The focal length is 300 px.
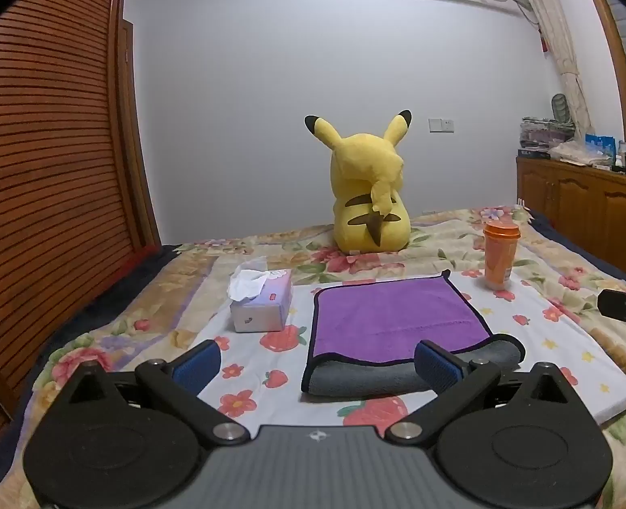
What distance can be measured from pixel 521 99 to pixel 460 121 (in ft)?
1.909

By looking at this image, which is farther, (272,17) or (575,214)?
(272,17)

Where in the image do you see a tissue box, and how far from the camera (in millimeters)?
(262, 303), 509 millimeters

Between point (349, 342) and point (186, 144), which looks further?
point (186, 144)

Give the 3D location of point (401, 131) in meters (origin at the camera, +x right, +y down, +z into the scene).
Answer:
(0.295, -0.419, 0.924)

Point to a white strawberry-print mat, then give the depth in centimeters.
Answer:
(252,357), 45.2 centimeters

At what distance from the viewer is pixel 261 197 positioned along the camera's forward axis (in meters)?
1.889

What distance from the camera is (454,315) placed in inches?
19.05

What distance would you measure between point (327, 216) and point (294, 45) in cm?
116.2

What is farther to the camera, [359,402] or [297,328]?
[297,328]

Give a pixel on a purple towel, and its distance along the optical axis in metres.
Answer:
[393, 317], 0.510 metres

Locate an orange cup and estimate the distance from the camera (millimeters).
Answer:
(500, 256), 528 millimeters

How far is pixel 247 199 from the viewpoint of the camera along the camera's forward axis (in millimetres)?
1894

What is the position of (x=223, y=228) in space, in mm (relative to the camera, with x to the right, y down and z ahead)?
(-603, -178, 1963)

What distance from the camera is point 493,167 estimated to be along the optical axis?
1.761 metres

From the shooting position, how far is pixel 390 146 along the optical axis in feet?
2.931

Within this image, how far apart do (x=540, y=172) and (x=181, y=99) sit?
7.802 feet

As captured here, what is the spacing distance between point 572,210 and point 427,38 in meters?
1.404

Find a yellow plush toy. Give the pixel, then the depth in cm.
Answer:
(369, 192), 85.4 cm

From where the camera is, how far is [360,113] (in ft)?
5.608

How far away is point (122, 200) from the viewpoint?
860 mm

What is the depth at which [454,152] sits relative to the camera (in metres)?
1.755
